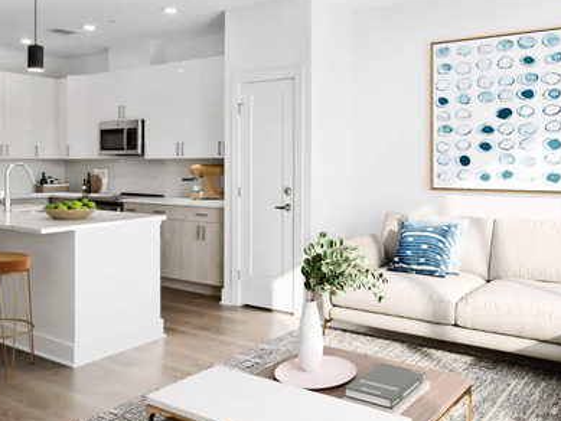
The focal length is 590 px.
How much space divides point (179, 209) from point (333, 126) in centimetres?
179

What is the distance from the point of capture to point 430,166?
15.9 feet

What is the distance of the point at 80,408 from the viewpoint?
3.00 meters

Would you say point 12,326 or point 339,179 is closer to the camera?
point 12,326

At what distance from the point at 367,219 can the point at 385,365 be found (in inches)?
108

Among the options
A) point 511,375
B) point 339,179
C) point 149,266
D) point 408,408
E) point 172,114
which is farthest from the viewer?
point 172,114

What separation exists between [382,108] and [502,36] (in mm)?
1109

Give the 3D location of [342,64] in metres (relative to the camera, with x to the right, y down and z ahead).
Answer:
(0.54, -1.27, 5.08)

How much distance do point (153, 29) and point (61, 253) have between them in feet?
10.2

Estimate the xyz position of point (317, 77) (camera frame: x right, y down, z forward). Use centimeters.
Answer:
(30, -108, 474)

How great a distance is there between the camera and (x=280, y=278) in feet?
16.2

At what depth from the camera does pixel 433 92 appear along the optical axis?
15.7 feet

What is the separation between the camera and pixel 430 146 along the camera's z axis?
483 cm

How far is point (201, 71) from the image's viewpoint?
5.80m

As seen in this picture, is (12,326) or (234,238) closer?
(12,326)

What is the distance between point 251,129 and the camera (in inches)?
199

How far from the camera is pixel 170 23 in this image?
5.73 meters

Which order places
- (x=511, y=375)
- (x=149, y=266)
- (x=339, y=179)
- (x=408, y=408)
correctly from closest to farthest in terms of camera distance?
1. (x=408, y=408)
2. (x=511, y=375)
3. (x=149, y=266)
4. (x=339, y=179)

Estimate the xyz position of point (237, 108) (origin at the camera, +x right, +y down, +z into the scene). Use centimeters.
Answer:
(-38, -89, 513)

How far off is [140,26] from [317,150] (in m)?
2.44

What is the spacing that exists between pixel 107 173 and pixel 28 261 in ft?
12.5

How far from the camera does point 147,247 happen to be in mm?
4149

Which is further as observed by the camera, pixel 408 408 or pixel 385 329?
pixel 385 329
